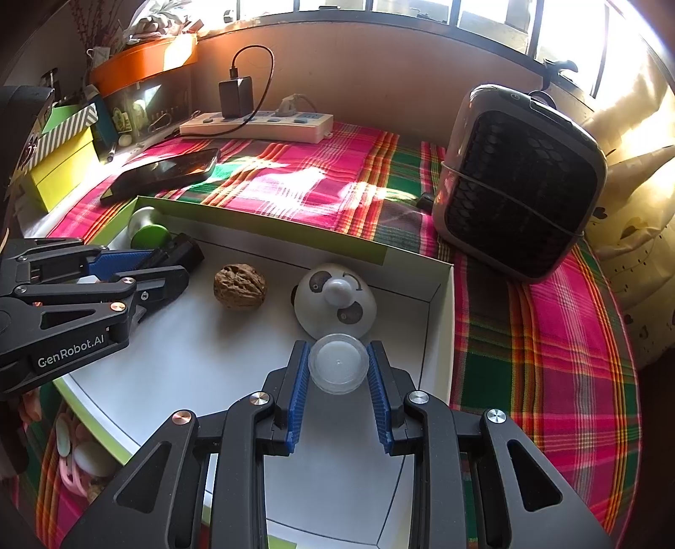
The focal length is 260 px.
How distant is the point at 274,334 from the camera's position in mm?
135

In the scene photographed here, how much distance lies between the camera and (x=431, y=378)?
11.0cm

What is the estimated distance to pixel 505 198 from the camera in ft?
0.446

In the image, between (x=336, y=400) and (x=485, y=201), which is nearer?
(x=336, y=400)

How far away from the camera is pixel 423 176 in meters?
0.271

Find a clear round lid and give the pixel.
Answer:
(337,368)

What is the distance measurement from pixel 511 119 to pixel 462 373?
153 millimetres

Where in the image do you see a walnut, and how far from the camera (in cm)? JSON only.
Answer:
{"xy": [239, 286], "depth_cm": 12.7}

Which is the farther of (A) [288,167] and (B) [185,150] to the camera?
(B) [185,150]

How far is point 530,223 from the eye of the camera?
133mm

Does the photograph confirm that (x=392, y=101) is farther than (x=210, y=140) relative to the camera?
Yes

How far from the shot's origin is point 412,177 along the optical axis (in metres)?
0.265

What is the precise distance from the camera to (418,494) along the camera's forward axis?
0.045m

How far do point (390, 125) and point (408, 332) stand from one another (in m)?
0.389

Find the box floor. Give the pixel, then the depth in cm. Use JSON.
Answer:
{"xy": [202, 359], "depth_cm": 12.2}

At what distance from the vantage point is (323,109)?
15.70 inches

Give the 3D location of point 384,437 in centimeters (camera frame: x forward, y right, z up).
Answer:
(6.9, 1.5, -4.8)

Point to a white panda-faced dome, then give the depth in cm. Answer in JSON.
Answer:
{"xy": [335, 300], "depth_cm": 12.5}

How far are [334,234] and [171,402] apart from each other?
12.6 cm

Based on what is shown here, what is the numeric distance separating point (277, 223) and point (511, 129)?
0.502 ft

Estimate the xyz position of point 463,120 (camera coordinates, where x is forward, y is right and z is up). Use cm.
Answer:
(13.0, 8.4, 10.6)
